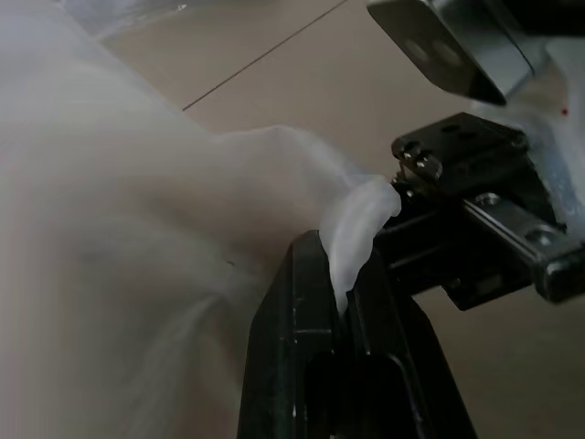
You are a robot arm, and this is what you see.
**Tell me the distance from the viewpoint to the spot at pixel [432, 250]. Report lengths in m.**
0.103 m

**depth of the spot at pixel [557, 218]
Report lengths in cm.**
9.4 cm

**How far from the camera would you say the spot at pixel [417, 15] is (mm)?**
75 mm

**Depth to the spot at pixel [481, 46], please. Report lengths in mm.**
74 mm

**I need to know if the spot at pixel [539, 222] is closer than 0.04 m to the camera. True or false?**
False

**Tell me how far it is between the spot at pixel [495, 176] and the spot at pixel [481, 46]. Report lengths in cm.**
3.4 cm

